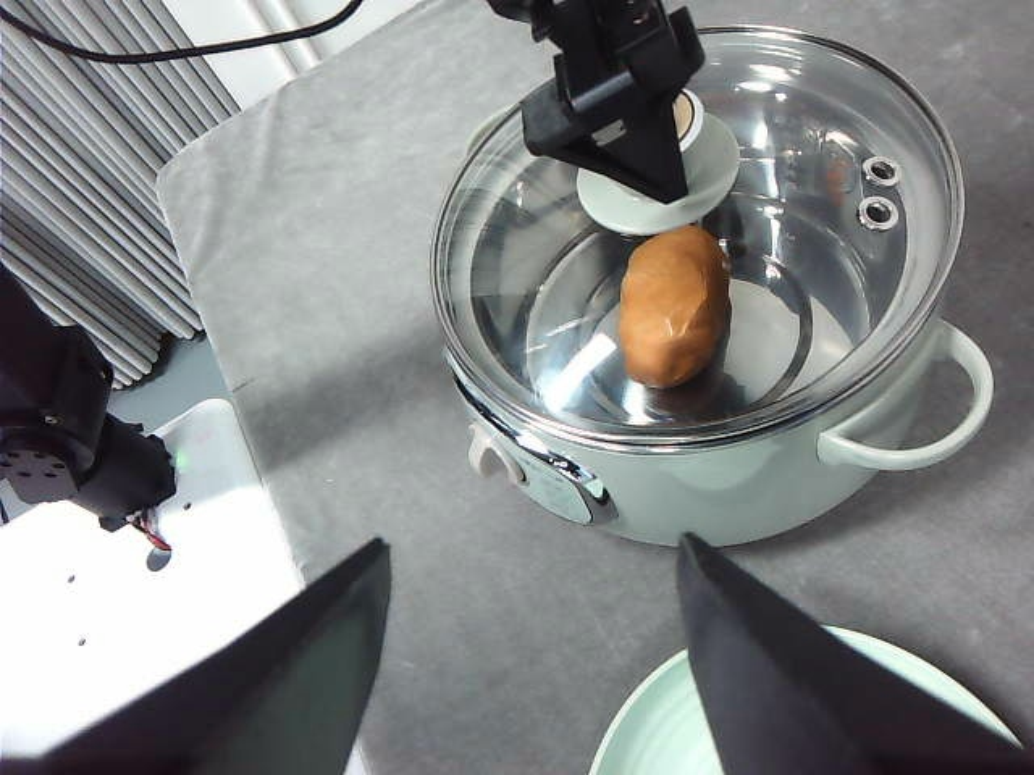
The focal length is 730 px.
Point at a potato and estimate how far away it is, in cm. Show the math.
Location: (672, 315)
Endpoints: (621, 306), (729, 306)
Apparent span = 729 − 621 = 108 px
Physical span ≈ 5.6 cm
Depth = focal length × physical span / apparent span = 730 × 5.6 / 108 = 37.9 cm
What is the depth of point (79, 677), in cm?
46.7
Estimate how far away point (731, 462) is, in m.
0.296
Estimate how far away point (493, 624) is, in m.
0.412
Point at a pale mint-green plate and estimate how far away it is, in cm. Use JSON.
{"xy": [658, 735], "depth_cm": 35.2}
